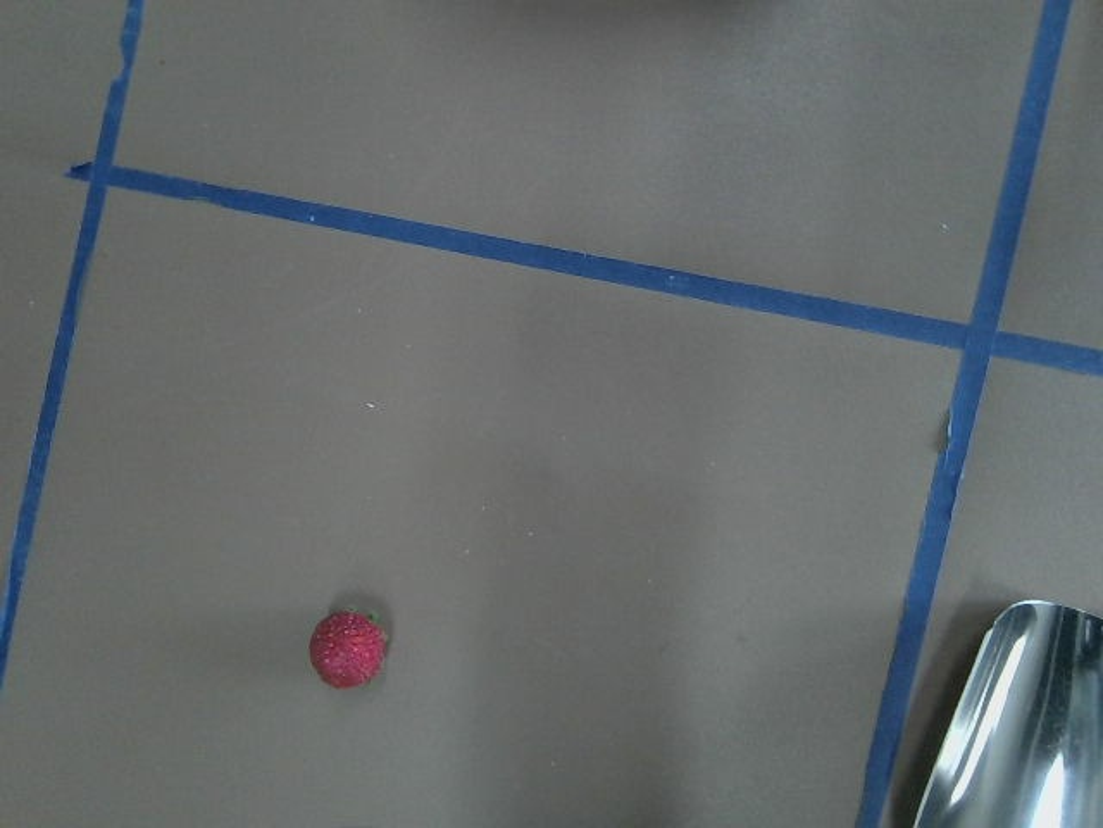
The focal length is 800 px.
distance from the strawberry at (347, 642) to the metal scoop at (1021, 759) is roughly 0.271 m
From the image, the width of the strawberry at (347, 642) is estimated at 0.032 m.
